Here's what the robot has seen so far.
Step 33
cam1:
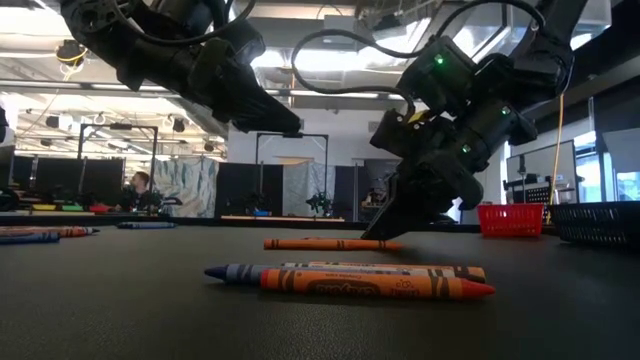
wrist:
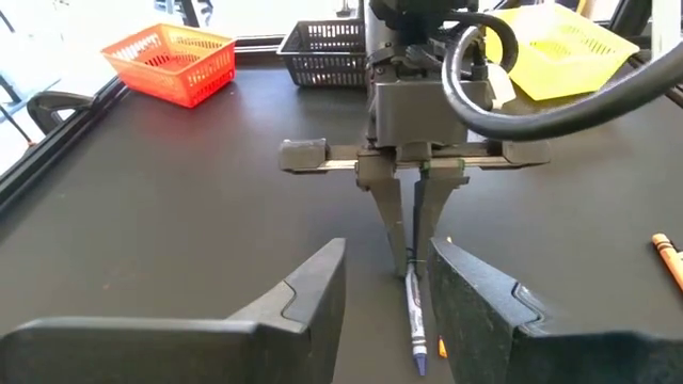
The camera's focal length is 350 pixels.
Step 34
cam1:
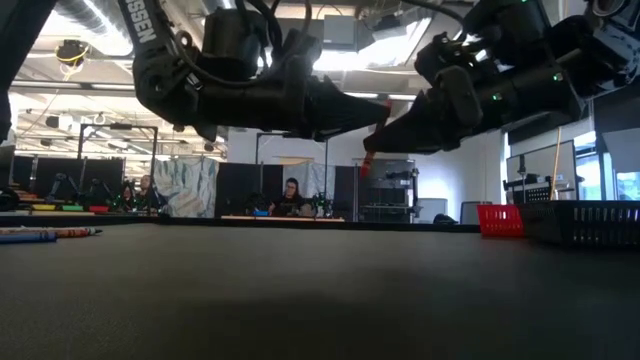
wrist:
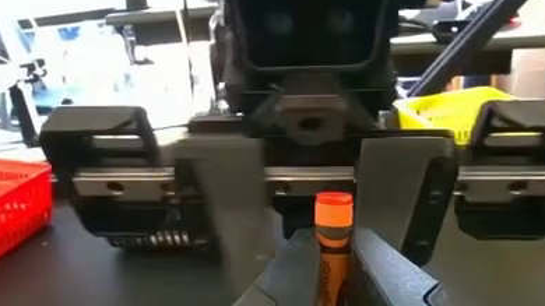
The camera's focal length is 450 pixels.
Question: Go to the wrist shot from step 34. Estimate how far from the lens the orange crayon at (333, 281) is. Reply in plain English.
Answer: The distance between the lens and the orange crayon at (333, 281) is 8.9 centimeters.

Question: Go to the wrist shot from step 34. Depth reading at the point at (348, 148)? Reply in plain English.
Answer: Measured from the camera, the point at (348, 148) is 14.6 centimeters away.

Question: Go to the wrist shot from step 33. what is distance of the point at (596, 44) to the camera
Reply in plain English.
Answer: Measured from the camera, the point at (596, 44) is 42.6 centimeters away.

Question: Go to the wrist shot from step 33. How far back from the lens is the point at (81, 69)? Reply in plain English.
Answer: The camera is separated from the point at (81, 69) by 263.9 centimeters.

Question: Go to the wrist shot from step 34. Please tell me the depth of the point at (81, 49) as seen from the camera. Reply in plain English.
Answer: The distance from the camera to the point at (81, 49) comes out to 271.8 centimeters.

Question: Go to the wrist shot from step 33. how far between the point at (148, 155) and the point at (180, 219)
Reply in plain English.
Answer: In the real scene, the point at (148, 155) and the point at (180, 219) are separated by 12.0 centimeters, point to point.

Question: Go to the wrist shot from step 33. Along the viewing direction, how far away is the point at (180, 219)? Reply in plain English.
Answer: In camera coordinates, the point at (180, 219) has a depth of 31.0 centimeters.

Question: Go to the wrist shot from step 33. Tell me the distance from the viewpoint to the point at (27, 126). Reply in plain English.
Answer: The depth of the point at (27, 126) is 205.4 centimeters.

